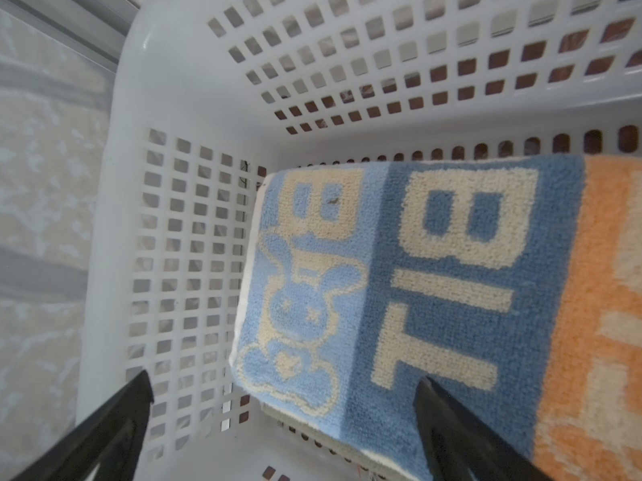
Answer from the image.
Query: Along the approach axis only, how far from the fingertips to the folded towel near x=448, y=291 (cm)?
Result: 2.4 centimetres.
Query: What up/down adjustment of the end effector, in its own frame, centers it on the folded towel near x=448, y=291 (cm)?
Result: Up: 2.3 centimetres.
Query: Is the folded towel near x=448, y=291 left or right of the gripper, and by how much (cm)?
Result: Right: 6.7 centimetres.
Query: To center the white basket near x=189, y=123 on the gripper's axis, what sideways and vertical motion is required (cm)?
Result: Left: 4.9 centimetres and up: 7.4 centimetres.
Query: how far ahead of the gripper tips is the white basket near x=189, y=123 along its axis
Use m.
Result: 0.101 metres.
